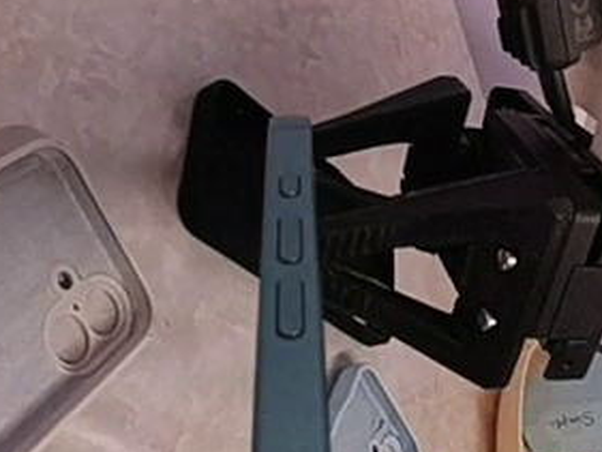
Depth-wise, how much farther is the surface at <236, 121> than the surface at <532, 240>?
13.1 cm
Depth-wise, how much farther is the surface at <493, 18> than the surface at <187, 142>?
44.2 cm
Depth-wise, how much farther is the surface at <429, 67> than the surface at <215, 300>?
28.2 cm
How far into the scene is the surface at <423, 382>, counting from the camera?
43.0 cm
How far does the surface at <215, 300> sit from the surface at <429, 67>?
34.8 cm
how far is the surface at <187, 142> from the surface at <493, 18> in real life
53.7 cm
